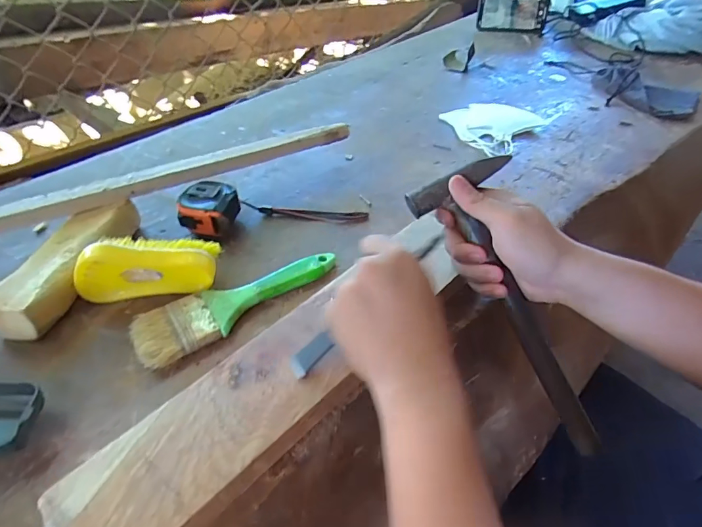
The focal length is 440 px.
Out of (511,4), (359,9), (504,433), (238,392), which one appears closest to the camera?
(238,392)

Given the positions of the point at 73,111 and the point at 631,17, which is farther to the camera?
the point at 73,111

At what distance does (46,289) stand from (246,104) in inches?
17.41

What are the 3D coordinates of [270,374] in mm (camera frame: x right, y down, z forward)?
(-61, 83, 328)

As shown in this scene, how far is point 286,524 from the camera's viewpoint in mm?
290

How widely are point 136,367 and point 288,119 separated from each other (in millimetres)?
478

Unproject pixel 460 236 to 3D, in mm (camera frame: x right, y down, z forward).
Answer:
(96, -23, 384)

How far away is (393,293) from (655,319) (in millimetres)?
206

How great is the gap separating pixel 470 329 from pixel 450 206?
114 mm

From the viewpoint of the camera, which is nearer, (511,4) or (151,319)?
(151,319)

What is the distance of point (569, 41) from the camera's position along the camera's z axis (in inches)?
36.27

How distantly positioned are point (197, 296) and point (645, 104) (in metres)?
0.734

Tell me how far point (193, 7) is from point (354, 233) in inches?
48.62

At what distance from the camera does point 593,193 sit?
20.98 inches

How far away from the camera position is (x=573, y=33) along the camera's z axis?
926 mm

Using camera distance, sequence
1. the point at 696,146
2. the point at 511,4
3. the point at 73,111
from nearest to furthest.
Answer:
the point at 696,146 → the point at 511,4 → the point at 73,111

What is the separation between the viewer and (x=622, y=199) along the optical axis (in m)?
0.552

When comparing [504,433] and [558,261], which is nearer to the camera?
[558,261]

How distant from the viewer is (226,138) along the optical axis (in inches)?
26.10

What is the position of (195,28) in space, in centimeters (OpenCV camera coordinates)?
(-49.0, -73.9, 137.2)

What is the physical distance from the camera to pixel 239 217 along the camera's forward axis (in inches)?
19.61

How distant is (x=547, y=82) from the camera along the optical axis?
789mm

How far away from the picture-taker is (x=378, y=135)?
64.7cm
